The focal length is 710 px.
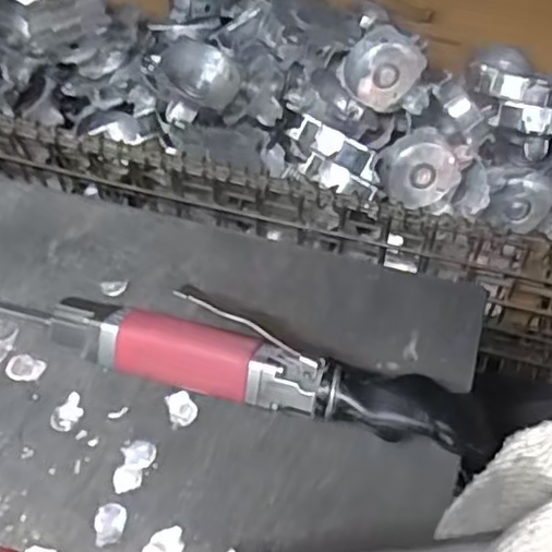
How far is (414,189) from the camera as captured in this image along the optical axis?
116.4 centimetres

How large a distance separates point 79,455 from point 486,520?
8.16 inches

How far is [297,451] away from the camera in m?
0.371

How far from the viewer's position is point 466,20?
1.504 metres

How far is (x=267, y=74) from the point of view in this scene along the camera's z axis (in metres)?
1.152

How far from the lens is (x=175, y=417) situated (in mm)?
385

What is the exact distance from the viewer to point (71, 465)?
1.244ft

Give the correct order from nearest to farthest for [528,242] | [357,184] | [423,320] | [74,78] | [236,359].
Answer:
1. [236,359]
2. [423,320]
3. [528,242]
4. [357,184]
5. [74,78]

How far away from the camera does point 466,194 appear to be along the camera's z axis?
113.2 cm

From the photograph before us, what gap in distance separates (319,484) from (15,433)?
0.159 meters

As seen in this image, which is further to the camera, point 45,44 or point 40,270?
point 45,44

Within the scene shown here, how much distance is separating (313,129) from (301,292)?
710 millimetres

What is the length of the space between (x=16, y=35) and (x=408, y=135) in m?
0.682

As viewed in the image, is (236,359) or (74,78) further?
(74,78)

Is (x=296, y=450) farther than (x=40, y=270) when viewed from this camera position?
No

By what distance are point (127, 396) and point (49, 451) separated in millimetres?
45

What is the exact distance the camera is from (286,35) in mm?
1103

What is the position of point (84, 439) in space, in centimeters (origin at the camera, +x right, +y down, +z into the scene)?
(-9.7, 8.4, 38.6)

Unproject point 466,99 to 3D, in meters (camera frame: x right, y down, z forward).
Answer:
(0.313, -0.288, 1.130)

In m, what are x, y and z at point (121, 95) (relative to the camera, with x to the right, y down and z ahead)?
(-0.249, -0.300, 1.210)

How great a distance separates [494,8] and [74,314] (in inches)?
53.26

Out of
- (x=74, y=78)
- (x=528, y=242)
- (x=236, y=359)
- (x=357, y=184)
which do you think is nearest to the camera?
(x=236, y=359)

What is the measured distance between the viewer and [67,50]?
3.820 ft
